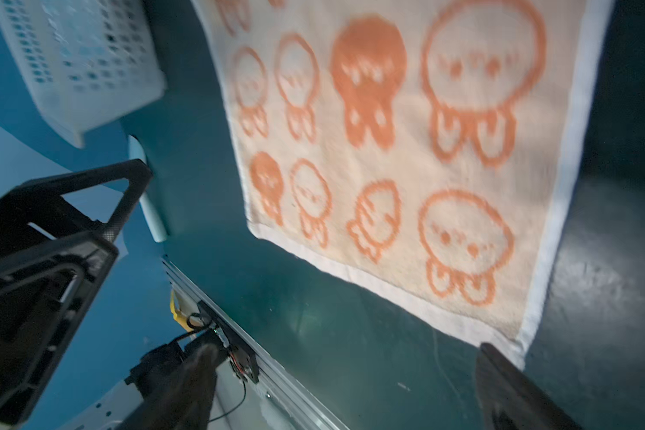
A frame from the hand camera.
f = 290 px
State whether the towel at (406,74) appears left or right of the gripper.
right
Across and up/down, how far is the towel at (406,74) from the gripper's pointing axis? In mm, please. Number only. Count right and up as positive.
(36, 73)
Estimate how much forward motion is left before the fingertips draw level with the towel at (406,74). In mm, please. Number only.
94
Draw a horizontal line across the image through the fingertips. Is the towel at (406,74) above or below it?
above
